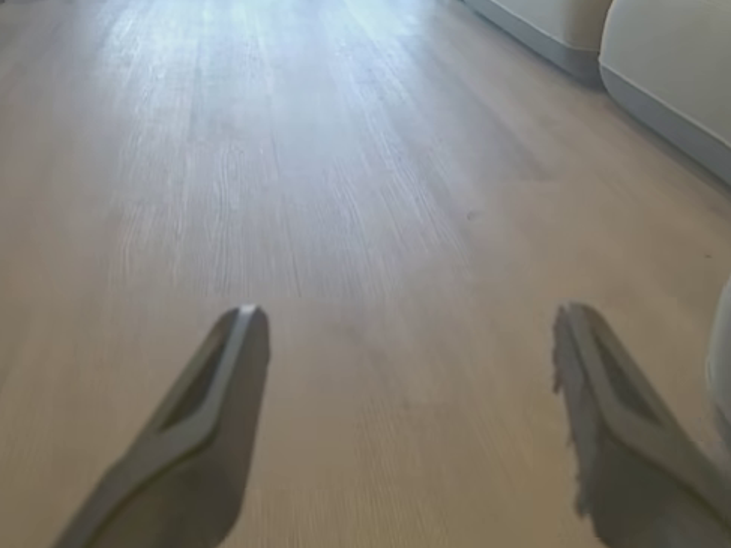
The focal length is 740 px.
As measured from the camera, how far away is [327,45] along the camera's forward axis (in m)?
2.15

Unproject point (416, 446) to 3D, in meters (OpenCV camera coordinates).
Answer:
(0.057, 0.190, 0.817)

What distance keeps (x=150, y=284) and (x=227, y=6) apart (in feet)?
5.75

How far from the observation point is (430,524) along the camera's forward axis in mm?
728

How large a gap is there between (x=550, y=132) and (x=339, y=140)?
1.510 feet

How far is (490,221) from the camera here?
4.091ft

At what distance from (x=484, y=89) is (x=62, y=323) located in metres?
1.19

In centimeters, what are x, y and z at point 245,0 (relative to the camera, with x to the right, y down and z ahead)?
(-43.3, -98.9, 265.4)

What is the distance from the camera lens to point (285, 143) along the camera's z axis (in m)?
1.54

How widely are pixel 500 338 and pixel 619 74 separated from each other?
89.4 cm

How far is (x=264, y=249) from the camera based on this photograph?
1.18m

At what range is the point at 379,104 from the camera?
1747 millimetres

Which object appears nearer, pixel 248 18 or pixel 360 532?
pixel 360 532

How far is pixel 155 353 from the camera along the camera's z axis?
972 millimetres

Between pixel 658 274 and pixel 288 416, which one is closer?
pixel 288 416

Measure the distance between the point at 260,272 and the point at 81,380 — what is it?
0.992 ft

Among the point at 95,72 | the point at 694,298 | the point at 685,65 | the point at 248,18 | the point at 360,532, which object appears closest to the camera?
the point at 360,532

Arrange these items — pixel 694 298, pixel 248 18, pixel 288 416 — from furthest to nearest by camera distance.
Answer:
pixel 248 18, pixel 694 298, pixel 288 416

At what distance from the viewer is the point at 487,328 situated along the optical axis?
99.6 cm

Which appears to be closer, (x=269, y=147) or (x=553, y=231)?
(x=553, y=231)

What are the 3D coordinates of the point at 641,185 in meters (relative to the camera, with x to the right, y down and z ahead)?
(0.528, -0.170, 1.362)

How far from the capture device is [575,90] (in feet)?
6.00

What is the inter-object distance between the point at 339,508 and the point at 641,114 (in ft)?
3.77
